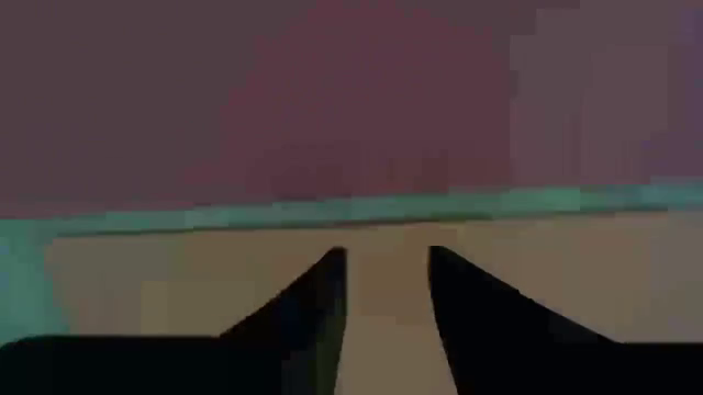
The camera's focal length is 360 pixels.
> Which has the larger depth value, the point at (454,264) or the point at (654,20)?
the point at (654,20)
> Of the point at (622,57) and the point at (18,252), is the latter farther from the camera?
yes
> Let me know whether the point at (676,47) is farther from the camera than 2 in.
yes
